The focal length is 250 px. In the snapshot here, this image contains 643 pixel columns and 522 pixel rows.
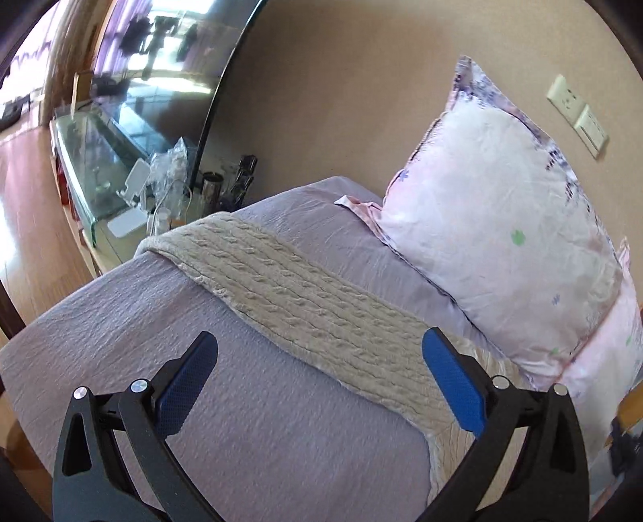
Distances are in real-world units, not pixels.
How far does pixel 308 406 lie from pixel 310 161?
20.52 inches

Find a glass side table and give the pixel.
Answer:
(121, 180)

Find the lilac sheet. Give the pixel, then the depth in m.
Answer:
[241,421], 0.125 m

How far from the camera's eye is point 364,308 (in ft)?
0.79

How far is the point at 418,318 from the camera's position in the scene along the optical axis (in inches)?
10.80

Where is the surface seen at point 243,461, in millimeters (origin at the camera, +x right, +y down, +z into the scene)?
(-46, 120, 107)

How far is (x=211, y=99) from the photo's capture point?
415mm

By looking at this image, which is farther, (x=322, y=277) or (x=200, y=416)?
(x=322, y=277)

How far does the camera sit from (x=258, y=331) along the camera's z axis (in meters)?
0.17

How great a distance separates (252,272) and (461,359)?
169 millimetres

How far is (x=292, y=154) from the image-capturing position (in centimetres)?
55.6

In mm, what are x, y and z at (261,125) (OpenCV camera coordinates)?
(-149, -338, 536)

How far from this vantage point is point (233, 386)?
0.457ft

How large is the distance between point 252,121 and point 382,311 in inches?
21.61

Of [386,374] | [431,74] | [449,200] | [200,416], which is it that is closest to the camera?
[200,416]

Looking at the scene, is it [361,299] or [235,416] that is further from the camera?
[361,299]

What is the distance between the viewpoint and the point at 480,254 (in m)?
0.29

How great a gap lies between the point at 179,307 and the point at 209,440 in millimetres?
94

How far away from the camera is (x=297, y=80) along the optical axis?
0.45m
